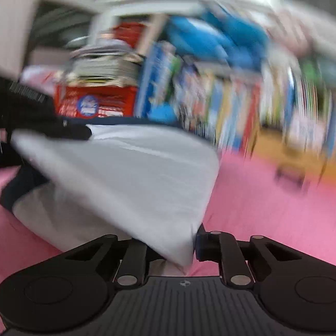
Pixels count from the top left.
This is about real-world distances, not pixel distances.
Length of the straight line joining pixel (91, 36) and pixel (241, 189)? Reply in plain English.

Measured point to point, pixel (91, 36) and pixel (241, 189) are 92.9 cm apart.

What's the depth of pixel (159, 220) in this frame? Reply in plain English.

From where the picture was taken, pixel (159, 220) is about 10.9 cm away.

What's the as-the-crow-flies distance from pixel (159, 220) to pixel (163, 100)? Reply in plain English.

distance from pixel (159, 220) to pixel (163, 100) is roughly 50.8 cm

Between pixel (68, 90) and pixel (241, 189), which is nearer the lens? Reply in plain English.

Weighing pixel (241, 189) against pixel (68, 90) for camera distance, the nearer is pixel (241, 189).

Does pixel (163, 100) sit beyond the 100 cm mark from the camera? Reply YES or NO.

NO

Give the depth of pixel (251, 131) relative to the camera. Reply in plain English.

In camera coordinates, pixel (251, 131) has a depth of 51.9 cm.

